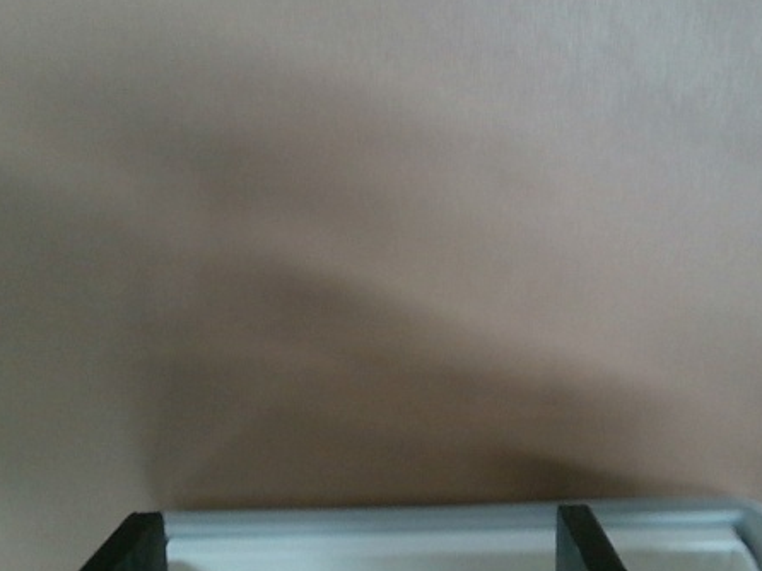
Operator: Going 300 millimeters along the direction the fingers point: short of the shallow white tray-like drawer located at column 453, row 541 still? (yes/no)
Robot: No
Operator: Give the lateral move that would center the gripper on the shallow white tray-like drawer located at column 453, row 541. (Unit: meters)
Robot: 0.03 meters right
